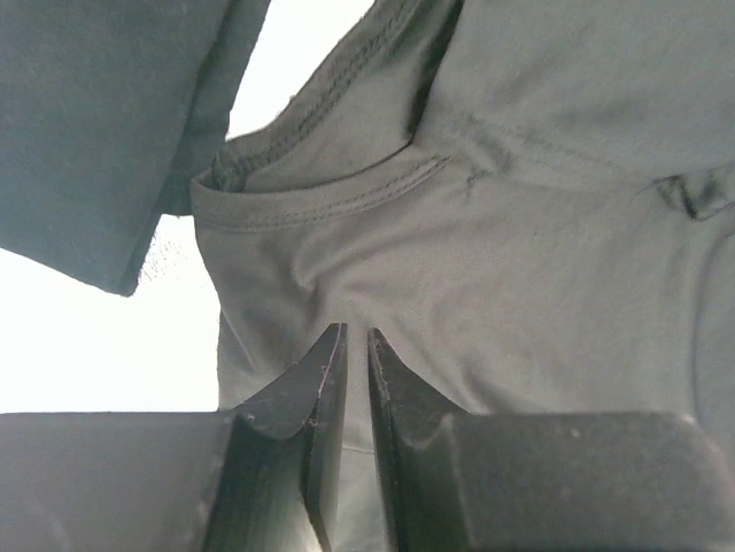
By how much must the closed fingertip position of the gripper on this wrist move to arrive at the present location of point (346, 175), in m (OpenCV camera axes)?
(-0.003, -0.058, 0.021)

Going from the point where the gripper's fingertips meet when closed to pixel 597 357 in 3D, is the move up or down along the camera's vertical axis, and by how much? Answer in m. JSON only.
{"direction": "down", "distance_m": 0.021}

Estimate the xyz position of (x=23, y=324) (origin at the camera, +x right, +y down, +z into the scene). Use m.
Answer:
(-0.144, 0.019, 0.191)

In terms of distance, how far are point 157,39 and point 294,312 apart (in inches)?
4.46

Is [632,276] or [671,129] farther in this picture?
[632,276]

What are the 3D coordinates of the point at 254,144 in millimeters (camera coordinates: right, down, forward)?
(-37, -49, 162)

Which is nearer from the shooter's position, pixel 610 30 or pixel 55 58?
pixel 55 58

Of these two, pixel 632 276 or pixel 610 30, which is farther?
pixel 632 276

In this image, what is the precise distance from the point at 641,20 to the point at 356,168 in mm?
109

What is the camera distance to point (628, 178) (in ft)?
0.58

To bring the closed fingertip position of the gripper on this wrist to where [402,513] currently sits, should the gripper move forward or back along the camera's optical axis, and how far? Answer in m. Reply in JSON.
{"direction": "back", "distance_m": 0.088}

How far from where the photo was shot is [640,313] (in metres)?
0.21

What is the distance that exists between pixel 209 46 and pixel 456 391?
0.18 meters

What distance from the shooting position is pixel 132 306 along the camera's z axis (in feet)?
0.62

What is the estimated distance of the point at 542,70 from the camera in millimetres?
156

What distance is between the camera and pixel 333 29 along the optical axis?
146 mm

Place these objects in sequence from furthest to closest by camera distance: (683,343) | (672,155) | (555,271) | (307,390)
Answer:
(683,343) > (555,271) > (672,155) > (307,390)

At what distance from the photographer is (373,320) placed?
0.664ft

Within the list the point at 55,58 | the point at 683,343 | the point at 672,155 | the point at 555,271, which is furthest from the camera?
the point at 683,343

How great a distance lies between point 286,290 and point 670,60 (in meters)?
0.17

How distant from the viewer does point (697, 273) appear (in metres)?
0.20

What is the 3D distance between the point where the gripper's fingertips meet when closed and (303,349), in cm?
6.2

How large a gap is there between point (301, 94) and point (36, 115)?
0.264 ft

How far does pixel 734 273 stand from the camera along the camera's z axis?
0.678ft

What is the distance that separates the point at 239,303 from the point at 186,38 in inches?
4.03

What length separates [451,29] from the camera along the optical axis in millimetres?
148

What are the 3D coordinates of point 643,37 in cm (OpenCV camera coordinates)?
(9.9, -8.4, 15.4)
